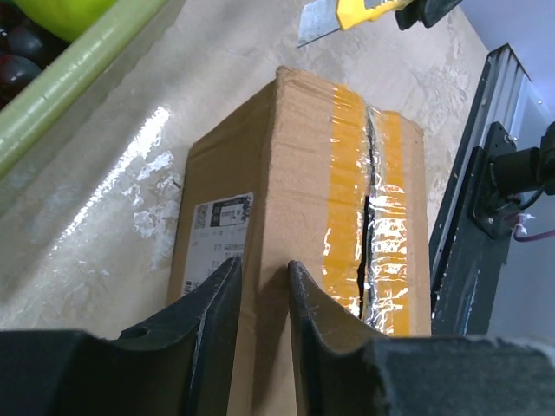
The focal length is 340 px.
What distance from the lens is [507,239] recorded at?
0.528 metres

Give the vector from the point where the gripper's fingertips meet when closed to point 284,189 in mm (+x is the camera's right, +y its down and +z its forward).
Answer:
(9, -34, 4)

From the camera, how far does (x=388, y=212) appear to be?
0.183m

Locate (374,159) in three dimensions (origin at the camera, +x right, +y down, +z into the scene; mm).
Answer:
(50, -28, 185)

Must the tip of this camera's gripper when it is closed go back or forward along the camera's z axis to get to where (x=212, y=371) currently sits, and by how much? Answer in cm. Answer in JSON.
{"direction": "back", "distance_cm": 6.6}

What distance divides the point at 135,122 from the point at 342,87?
0.534 feet

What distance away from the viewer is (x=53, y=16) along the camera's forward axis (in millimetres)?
144

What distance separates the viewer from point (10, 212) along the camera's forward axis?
0.208m

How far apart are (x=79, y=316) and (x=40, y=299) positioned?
0.083 feet

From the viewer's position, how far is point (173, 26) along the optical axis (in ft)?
0.934

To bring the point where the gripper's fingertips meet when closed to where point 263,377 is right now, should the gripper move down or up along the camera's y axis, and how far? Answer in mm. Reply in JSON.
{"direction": "down", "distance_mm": 41}

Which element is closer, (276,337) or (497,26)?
(276,337)

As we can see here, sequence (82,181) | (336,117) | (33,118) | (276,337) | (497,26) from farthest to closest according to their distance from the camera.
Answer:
1. (497,26)
2. (82,181)
3. (336,117)
4. (276,337)
5. (33,118)

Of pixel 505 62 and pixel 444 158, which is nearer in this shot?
pixel 444 158

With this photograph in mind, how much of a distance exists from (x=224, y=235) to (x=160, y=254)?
3.79 inches

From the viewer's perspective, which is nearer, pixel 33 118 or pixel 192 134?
pixel 33 118

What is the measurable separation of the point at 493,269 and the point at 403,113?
26.7 cm

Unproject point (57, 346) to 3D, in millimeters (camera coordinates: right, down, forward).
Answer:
(-22, 13, 33)

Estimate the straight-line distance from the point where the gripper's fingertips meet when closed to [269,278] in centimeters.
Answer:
0.8

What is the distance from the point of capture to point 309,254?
0.505 ft

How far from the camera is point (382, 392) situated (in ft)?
0.103

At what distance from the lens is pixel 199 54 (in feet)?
0.964

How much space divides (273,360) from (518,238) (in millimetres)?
540

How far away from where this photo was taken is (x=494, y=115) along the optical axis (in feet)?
1.888

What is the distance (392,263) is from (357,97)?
9.3 cm

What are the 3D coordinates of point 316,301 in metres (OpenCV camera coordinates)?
(0.009, 0.026, 0.096)

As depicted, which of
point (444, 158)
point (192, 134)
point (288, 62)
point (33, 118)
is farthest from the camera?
point (444, 158)
